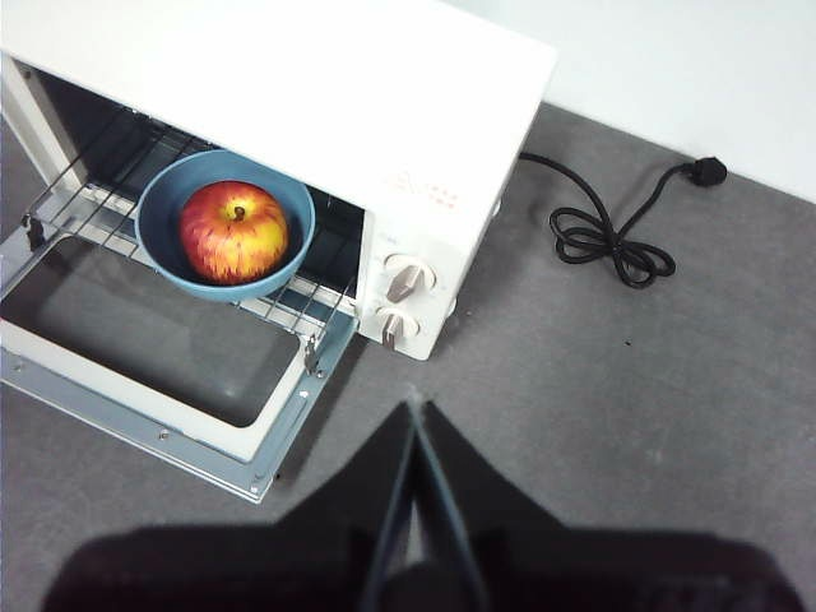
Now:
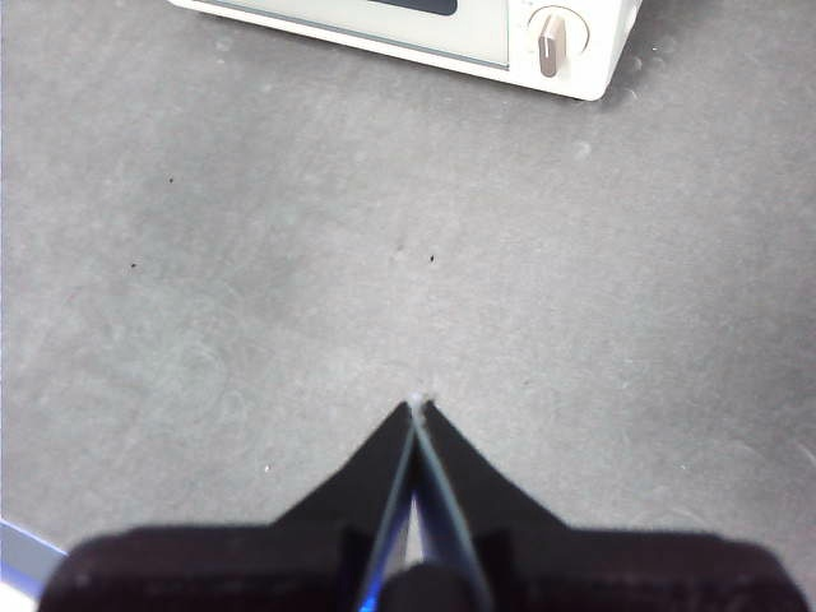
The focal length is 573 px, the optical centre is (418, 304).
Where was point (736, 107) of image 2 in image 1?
[520, 370]
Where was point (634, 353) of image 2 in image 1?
hidden
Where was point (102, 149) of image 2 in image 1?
out of view
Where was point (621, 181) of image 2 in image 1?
hidden
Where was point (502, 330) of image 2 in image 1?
hidden
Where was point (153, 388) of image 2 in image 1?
out of view
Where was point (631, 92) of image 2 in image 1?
[449, 345]
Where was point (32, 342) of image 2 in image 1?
out of view
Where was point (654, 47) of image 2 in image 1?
[468, 311]
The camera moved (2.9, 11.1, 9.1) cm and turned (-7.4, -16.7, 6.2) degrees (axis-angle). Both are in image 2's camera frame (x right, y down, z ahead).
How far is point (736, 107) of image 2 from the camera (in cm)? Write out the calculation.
In image 1: (520, 370)
Lens distortion: small
Without the rotation = (520, 370) rotated by (7.4, 16.7, -6.2) degrees = (709, 276)
Shift in y = 276 - 107 = 169 px
Pixels from centre = 276 - 304 = -28 px
Depth = (focal length * move down - pixels from centre * move ahead) / shift = (573 * 11.1 - (-28) * 9.1) / 169 = (6360.3 - (-254.8)) / 169 = 6615.1 / 169 = 39.1 cm
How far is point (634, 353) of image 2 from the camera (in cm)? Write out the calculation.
In image 1: hidden, so can't triangulate
Depth ≈ 34.6 cm
